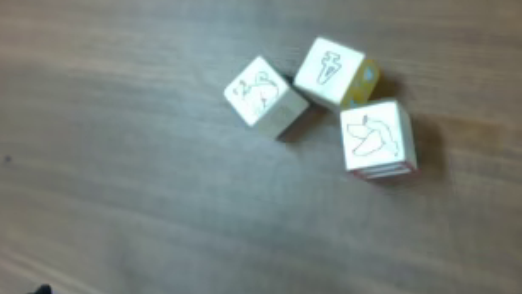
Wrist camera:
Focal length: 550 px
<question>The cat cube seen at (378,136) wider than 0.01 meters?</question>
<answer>Yes</answer>
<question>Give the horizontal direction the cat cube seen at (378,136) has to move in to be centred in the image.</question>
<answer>Left</answer>
